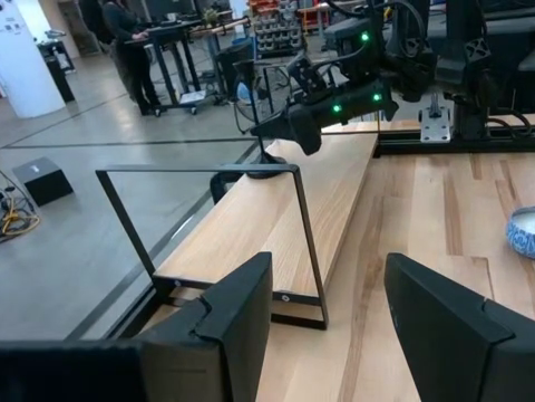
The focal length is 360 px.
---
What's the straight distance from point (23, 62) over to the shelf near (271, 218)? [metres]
roughly 5.88m
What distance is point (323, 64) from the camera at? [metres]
roughly 0.48m
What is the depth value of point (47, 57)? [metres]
roughly 5.37m
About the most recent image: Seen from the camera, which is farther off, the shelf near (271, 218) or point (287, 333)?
the shelf near (271, 218)
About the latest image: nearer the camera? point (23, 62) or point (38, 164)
point (38, 164)
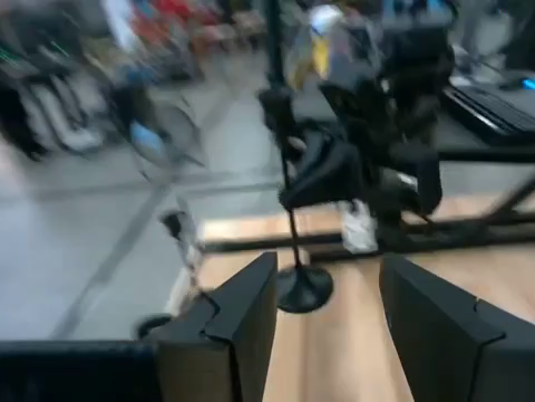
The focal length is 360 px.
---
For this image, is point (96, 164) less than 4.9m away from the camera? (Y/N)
Y
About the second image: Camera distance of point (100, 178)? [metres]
roughly 3.53m
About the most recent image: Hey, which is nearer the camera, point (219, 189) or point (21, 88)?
point (219, 189)
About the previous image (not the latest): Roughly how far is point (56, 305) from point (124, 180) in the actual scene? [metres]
roughly 1.40m
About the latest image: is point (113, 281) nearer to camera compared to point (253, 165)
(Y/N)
Y
